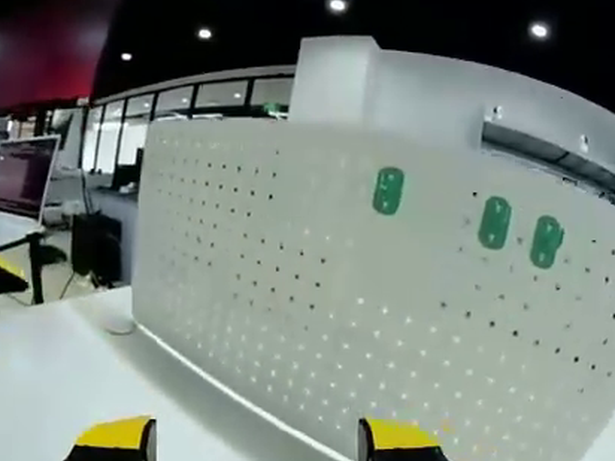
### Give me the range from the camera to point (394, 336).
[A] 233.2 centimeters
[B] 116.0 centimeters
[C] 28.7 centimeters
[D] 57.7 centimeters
C

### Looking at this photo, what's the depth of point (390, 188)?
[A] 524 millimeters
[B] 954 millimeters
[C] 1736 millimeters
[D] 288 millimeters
D

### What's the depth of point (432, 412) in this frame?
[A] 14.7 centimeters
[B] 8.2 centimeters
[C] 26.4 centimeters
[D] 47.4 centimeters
C

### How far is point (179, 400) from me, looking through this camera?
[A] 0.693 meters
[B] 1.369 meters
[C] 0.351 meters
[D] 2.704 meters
C

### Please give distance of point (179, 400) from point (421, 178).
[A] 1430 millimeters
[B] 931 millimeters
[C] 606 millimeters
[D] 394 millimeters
D

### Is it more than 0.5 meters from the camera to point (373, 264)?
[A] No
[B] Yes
A

